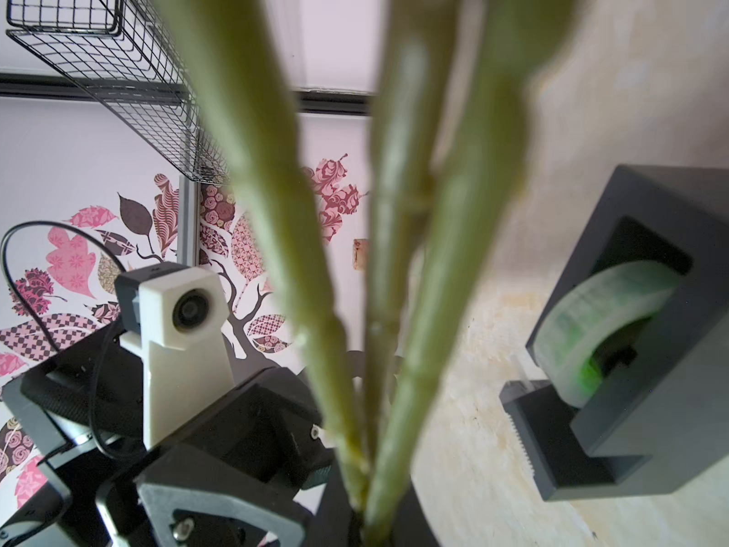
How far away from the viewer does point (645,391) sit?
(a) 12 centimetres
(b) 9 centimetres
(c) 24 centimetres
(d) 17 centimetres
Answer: (b) 9 centimetres
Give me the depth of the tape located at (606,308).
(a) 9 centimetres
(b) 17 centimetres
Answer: (a) 9 centimetres
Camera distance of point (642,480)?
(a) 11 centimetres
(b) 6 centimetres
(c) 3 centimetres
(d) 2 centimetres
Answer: (a) 11 centimetres
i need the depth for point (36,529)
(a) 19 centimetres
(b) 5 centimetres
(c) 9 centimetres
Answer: (a) 19 centimetres
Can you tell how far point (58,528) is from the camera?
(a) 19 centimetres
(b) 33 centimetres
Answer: (a) 19 centimetres
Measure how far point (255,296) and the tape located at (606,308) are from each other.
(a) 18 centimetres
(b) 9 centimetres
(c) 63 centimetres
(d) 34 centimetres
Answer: (c) 63 centimetres
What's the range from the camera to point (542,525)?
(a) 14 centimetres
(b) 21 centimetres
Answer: (b) 21 centimetres
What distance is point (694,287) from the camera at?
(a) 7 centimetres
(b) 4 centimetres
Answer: (a) 7 centimetres
